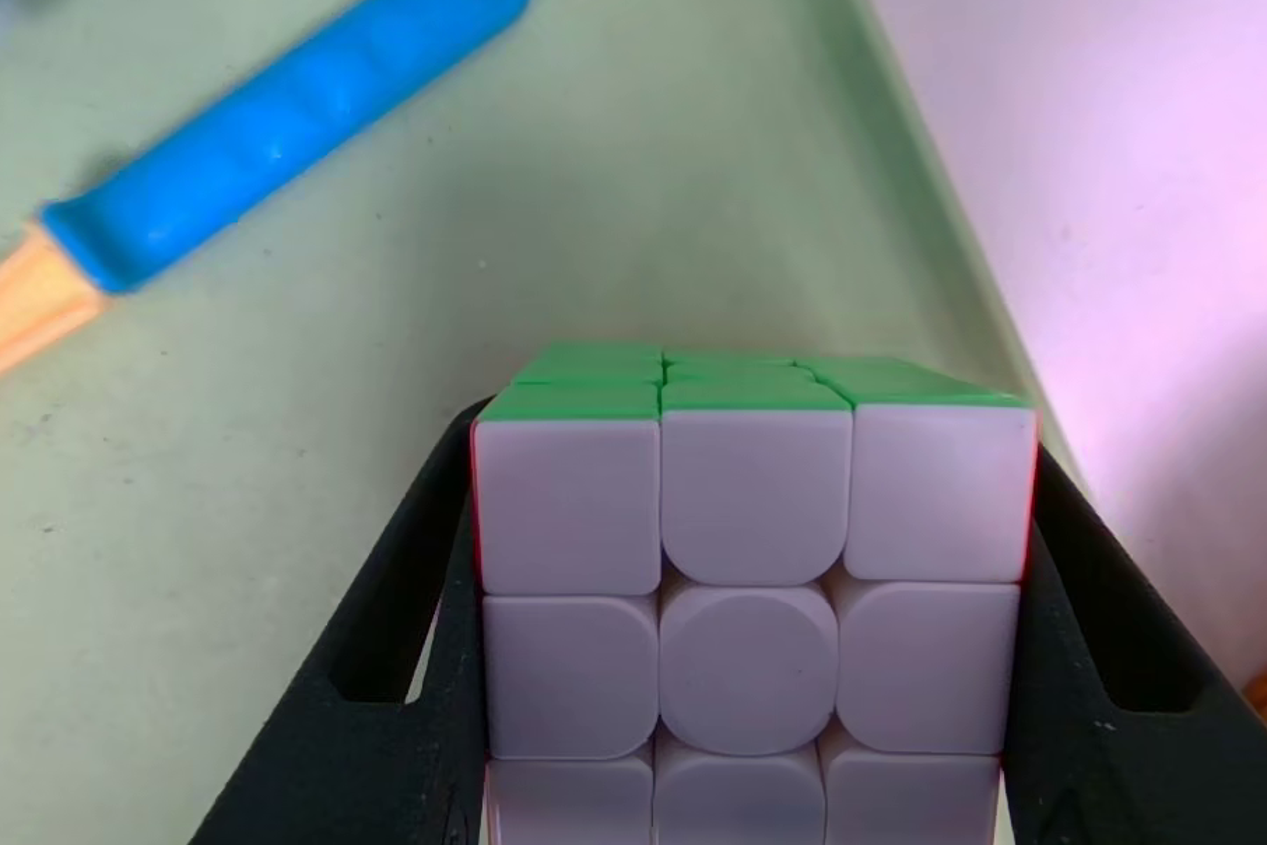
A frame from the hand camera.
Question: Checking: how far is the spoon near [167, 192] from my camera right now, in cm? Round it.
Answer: ~13 cm

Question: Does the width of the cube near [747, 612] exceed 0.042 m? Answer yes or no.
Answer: no

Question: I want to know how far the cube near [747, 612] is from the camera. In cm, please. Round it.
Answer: ~10 cm

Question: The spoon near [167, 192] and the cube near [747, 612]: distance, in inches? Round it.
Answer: ~4 in

